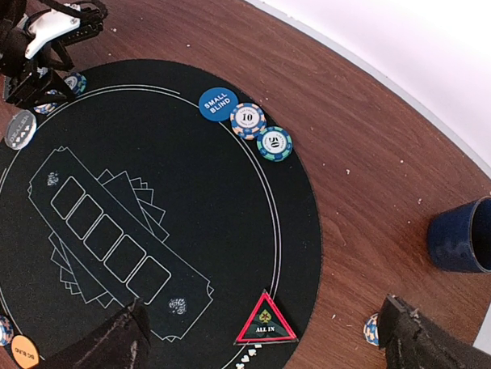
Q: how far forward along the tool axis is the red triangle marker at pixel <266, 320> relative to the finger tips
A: around 0.112 m
